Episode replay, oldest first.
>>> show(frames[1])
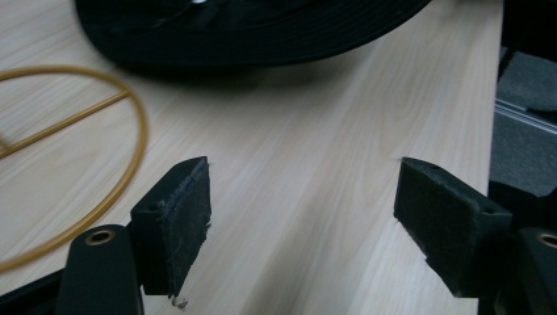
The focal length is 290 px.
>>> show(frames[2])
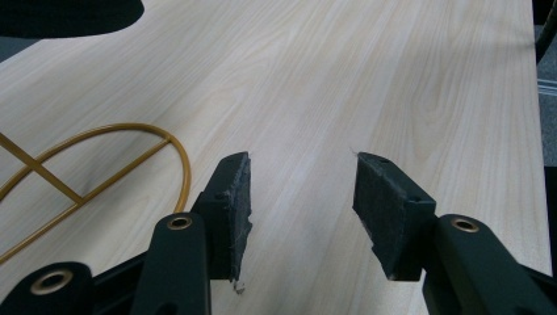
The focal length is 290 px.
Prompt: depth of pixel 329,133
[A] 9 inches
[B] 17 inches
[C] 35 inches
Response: A

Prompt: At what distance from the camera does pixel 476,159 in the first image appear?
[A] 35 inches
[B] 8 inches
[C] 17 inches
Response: B

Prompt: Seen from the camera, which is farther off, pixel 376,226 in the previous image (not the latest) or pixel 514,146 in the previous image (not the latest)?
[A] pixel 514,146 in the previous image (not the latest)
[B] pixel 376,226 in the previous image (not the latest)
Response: A

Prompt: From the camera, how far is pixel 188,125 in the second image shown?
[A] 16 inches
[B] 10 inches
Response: B

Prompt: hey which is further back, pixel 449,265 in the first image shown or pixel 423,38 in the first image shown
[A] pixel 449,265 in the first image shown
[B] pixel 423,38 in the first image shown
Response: B

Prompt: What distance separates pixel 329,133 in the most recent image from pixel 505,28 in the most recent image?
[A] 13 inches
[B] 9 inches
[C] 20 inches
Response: B

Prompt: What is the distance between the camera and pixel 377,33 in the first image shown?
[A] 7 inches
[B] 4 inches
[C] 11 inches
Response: A

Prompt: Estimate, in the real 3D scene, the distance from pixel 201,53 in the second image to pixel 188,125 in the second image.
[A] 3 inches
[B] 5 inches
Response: B

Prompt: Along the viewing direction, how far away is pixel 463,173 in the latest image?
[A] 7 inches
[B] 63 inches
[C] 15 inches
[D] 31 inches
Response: A

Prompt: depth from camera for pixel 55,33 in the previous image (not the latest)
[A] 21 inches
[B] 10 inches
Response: B

